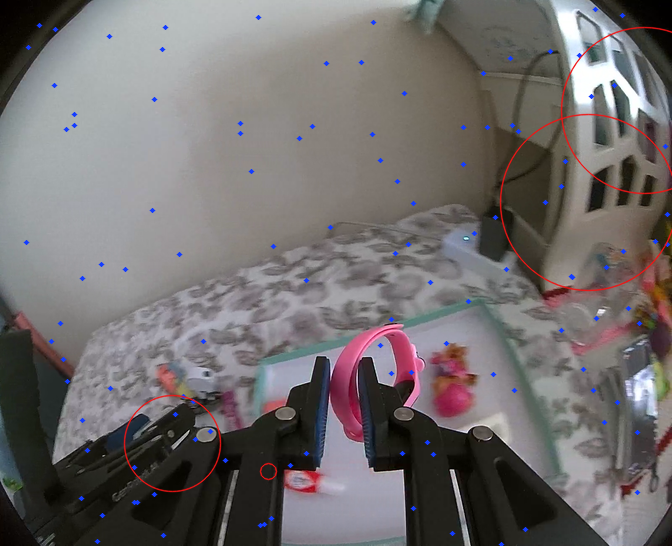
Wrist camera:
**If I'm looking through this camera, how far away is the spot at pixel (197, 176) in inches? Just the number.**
16.5

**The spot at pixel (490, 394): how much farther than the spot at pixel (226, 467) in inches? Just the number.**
6.6

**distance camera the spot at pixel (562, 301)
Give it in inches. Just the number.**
10.6

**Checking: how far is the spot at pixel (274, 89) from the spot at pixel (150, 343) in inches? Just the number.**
22.8

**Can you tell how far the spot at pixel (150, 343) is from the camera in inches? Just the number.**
18.3

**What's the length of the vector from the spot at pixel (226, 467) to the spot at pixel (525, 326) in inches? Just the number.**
13.3

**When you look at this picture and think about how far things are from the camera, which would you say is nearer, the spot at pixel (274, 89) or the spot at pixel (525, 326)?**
spot at pixel (525, 326)

